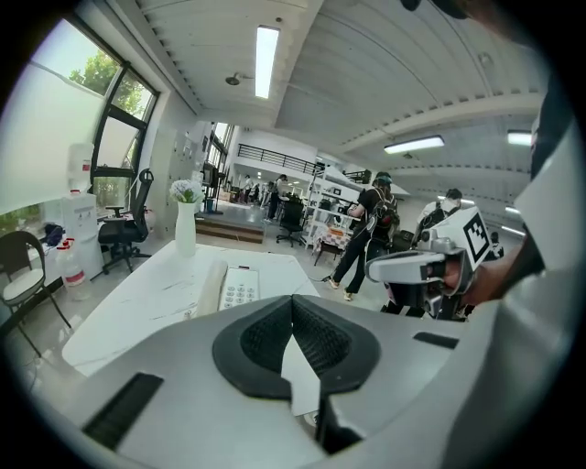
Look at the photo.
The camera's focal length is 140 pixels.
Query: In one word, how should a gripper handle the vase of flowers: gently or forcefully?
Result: Gently
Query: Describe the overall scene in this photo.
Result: A fisheye view shows a bright indoor workspace with tall windows, a ribbed white ceiling and strip lights. A white table in front holds a few items, with a gripper's dark jaws in the foreground. Several people and office chairs can be seen further back.
Query: depth from camera for the phone located at (240, 287)
Result: 0.39 metres
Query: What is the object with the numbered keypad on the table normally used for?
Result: Making phone calls
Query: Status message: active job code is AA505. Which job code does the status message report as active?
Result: The active job code is AA505.
